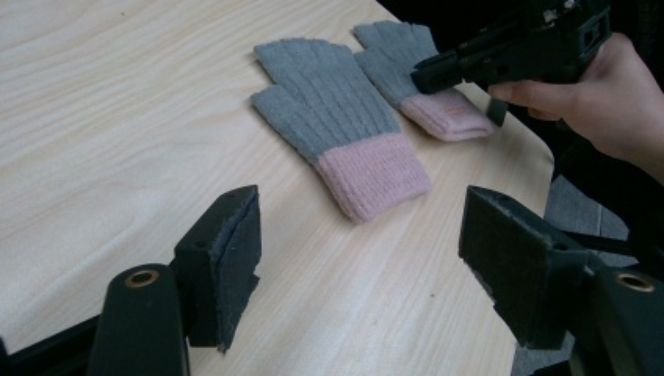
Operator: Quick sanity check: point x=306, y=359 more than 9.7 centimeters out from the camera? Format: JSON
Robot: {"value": true}
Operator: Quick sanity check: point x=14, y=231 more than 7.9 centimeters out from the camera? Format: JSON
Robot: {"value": true}
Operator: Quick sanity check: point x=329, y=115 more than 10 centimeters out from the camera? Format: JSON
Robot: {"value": true}
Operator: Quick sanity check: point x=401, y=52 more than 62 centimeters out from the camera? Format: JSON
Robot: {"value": false}
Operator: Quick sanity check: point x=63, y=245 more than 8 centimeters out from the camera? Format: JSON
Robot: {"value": true}
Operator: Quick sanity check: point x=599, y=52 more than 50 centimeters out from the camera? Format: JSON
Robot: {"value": false}
